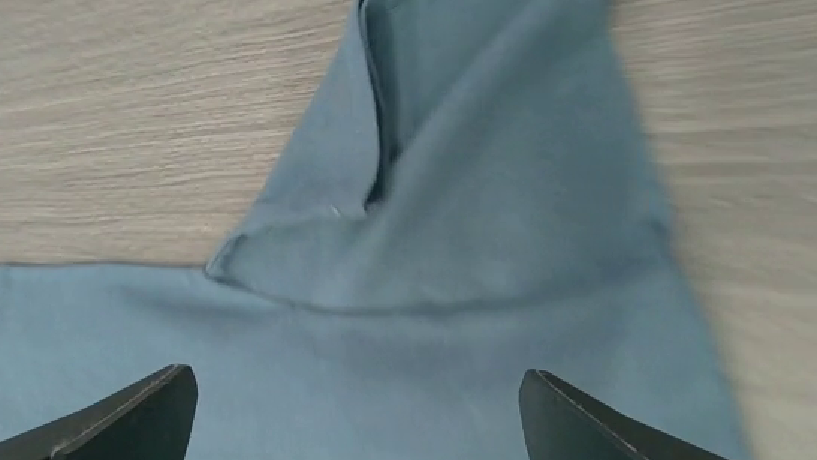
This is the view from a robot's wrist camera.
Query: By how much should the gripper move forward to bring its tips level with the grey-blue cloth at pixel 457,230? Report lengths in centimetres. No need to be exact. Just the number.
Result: 10
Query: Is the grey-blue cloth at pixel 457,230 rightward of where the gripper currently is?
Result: yes
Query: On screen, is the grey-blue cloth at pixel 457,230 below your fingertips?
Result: no
